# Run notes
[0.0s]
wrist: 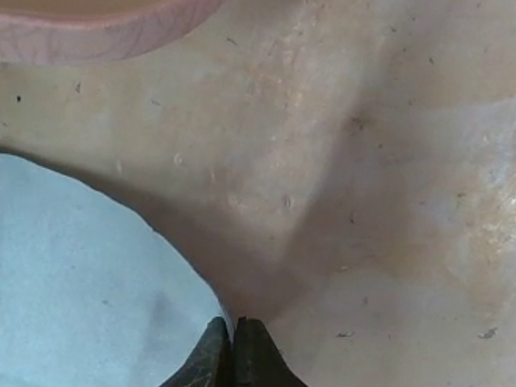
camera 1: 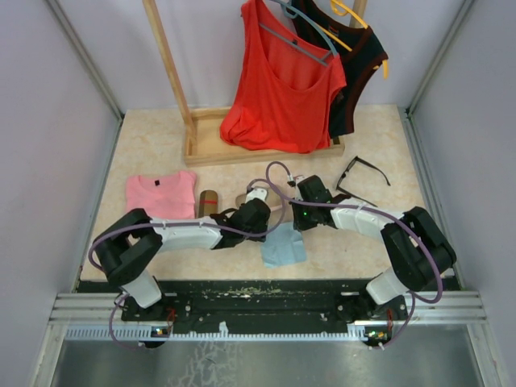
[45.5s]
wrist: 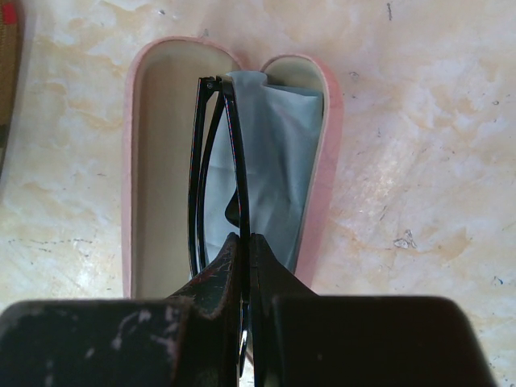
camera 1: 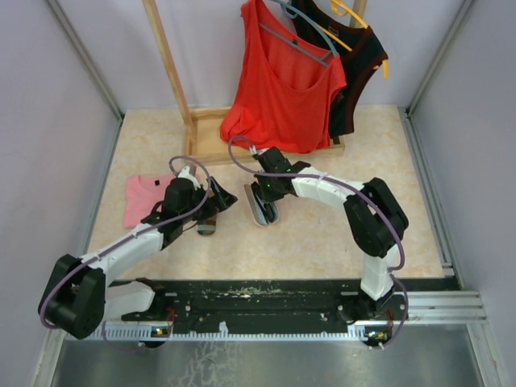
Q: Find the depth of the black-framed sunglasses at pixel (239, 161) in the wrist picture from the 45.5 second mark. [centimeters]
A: 12.4 cm from the camera.
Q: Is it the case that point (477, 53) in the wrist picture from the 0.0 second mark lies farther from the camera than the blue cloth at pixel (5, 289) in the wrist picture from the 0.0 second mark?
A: no
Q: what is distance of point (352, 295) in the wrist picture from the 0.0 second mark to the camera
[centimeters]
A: Looks like 14.5 cm.
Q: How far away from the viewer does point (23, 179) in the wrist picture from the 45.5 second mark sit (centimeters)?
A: Roughly 20.7 cm.
